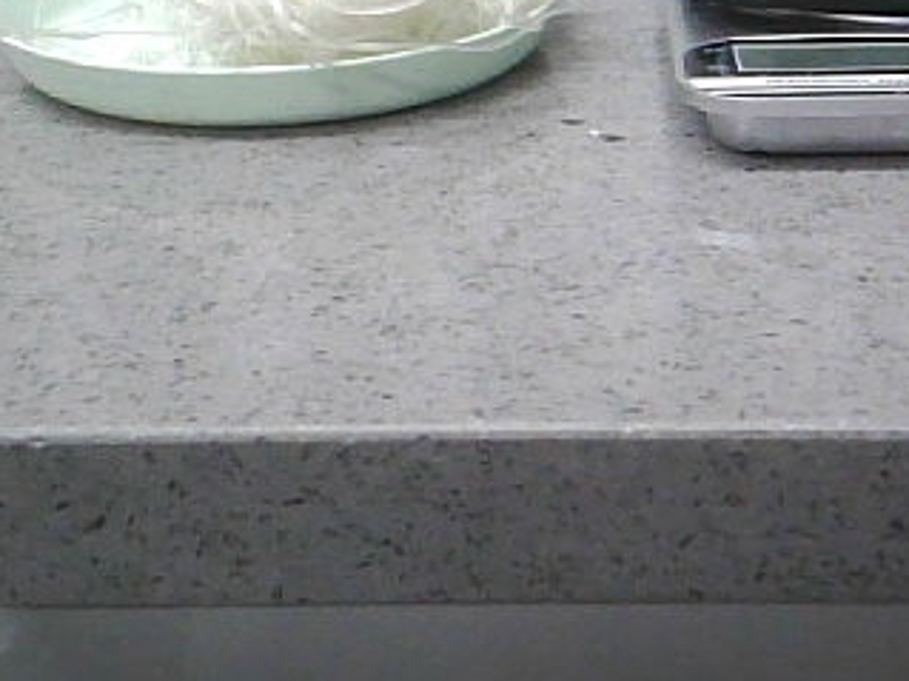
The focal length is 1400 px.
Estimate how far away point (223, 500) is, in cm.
26.2
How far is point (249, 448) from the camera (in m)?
0.259
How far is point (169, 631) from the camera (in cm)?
29.5
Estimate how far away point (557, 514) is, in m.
0.264
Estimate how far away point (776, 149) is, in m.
0.373
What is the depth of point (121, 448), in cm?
26.0
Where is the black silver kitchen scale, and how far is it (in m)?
(822, 21), 0.420 m
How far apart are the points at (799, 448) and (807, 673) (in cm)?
7.0
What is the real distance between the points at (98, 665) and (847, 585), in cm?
16.0
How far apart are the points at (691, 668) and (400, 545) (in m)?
0.074
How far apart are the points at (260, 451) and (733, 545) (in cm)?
9.0
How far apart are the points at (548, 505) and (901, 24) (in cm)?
21.0
